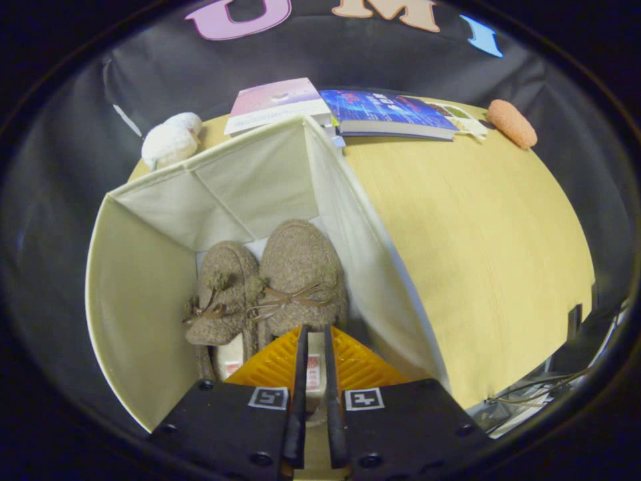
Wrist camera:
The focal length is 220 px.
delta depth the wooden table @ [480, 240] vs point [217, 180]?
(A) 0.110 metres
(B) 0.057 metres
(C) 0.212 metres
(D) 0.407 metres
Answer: (A)
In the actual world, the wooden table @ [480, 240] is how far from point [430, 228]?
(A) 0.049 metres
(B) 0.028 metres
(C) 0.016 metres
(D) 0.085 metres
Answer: (D)
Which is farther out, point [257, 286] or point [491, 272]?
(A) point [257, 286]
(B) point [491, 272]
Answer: (B)
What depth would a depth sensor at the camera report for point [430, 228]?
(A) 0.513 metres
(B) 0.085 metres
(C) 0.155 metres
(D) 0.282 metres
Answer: (D)
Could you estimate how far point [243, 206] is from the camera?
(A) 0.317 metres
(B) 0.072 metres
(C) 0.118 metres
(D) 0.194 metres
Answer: (D)
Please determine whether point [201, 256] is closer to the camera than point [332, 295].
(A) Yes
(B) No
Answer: (B)
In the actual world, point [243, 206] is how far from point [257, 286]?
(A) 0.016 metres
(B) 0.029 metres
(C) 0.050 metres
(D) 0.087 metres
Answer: (D)
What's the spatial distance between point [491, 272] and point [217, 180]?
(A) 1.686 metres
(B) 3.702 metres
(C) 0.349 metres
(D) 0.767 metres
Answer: (C)
